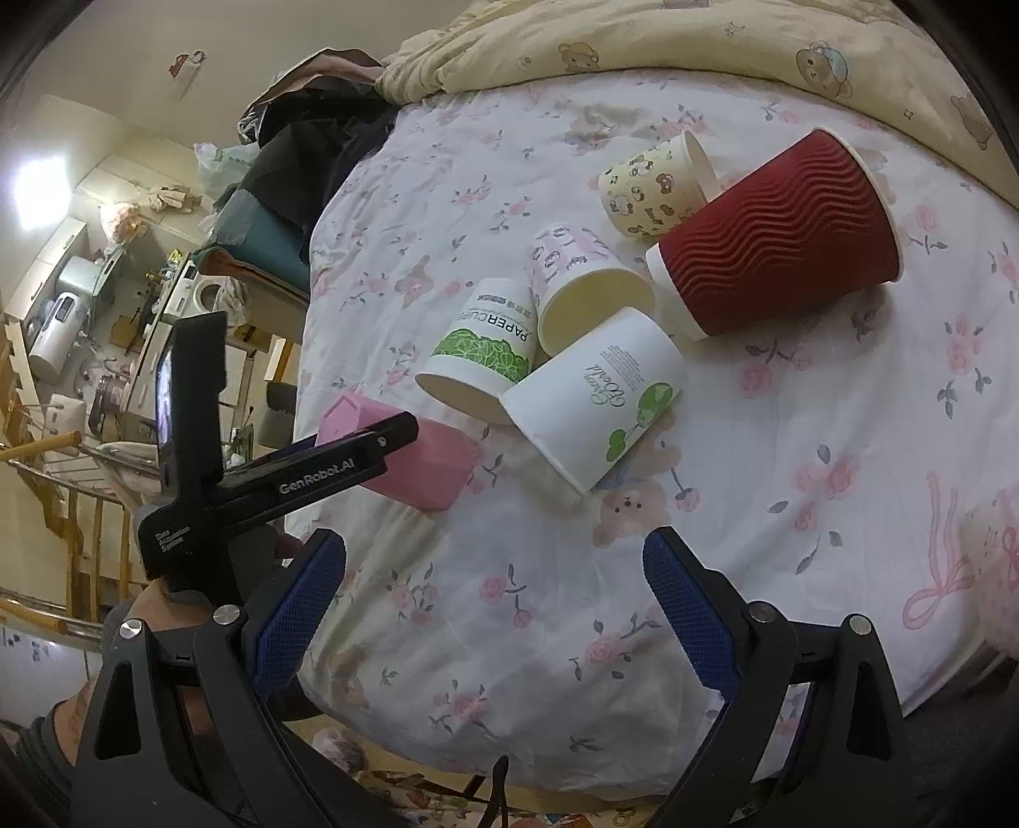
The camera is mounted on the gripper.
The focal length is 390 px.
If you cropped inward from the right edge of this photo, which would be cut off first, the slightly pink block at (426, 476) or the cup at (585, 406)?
The cup.
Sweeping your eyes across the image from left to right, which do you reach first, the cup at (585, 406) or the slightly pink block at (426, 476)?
The slightly pink block.
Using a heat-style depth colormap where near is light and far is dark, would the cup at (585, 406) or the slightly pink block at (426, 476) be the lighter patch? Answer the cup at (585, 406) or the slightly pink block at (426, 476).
The cup.
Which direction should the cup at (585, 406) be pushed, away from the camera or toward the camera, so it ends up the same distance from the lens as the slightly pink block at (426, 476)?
Away from the camera.
